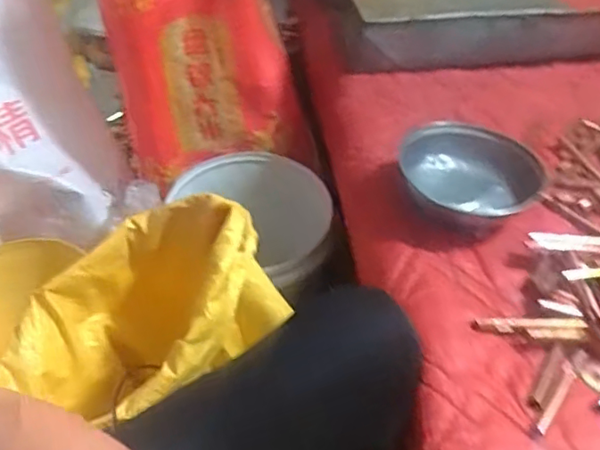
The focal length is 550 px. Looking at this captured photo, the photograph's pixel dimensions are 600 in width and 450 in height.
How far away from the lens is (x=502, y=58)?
0.797m

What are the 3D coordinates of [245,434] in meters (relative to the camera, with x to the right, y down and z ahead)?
(-0.045, 0.164, 0.449)

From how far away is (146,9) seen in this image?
74.9cm

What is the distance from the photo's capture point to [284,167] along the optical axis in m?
0.950

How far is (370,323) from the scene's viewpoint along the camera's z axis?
46.4 cm

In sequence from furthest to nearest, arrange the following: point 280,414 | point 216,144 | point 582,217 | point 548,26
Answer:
point 216,144, point 548,26, point 582,217, point 280,414

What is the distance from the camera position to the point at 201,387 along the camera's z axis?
447 millimetres

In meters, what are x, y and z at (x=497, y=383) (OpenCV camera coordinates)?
(0.154, 0.125, 0.477)

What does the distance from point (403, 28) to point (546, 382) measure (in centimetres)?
48.7

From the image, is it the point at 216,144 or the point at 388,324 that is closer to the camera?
the point at 388,324

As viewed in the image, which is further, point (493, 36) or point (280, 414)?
point (493, 36)

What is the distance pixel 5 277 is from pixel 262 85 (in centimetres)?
51.7

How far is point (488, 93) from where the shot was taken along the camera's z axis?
797mm

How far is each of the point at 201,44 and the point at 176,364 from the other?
486 millimetres

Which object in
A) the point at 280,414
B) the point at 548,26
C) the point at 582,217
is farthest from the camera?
the point at 548,26

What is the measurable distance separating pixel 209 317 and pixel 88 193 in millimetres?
529

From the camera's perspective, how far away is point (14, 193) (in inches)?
38.71

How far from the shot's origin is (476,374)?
0.480 m

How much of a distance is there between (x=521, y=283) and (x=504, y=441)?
153mm

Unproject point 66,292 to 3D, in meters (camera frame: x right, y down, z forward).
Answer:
(-0.289, 0.083, 0.657)

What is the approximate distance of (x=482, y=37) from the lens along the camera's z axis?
2.551 ft

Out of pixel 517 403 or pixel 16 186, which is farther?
pixel 16 186

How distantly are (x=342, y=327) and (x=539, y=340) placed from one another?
0.171 metres
